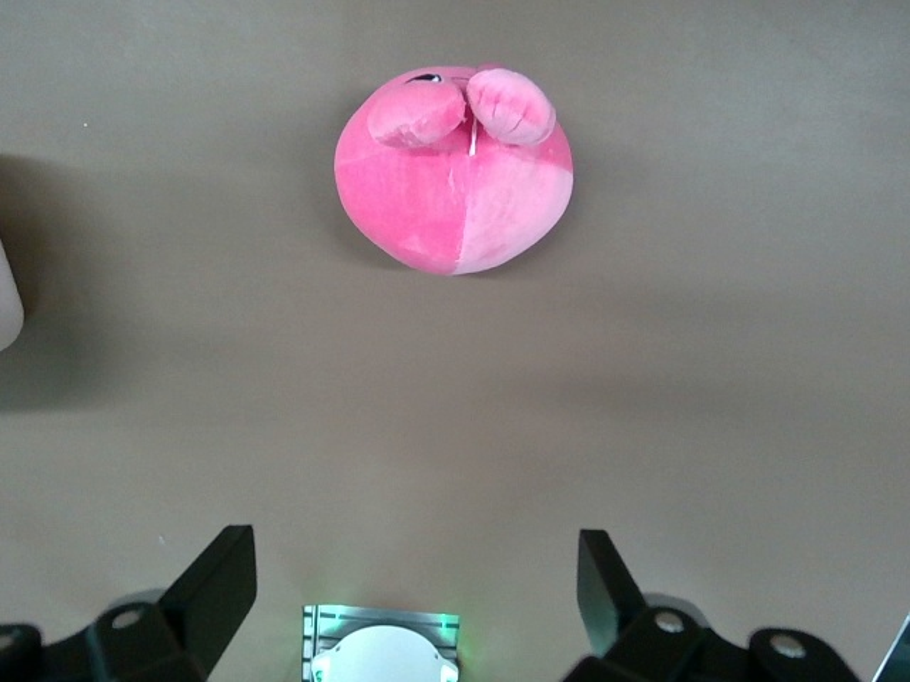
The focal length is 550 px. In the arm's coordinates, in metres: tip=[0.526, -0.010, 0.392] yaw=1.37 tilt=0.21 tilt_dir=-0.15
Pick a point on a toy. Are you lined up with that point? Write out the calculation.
Toy: pixel (452, 157)
Spot straight below the gripper: (438, 276)
Offset right in the image ≈ 0.013 m
Offset up in the image ≈ 0.111 m
Image right, in the arm's axes = (cos(yaw), sin(yaw)) = (cos(1.37), sin(1.37)) = (0.199, 0.980)
Image up, in the arm's axes = (-sin(yaw), cos(yaw)) = (-0.980, 0.199)
Move = offset right × image right + offset up × image up = 0.013 × (0.199, 0.980) + 0.111 × (-0.980, 0.199) = (-0.106, 0.035) m
Target = tip + move = (0.526, -0.010) + (-0.106, 0.035) = (0.420, 0.025) m
Distance to move = √((-0.106)² + 0.035²) = 0.112 m
Lined up (within 0.02 m)? 0.112 ≥ 0.02, so no
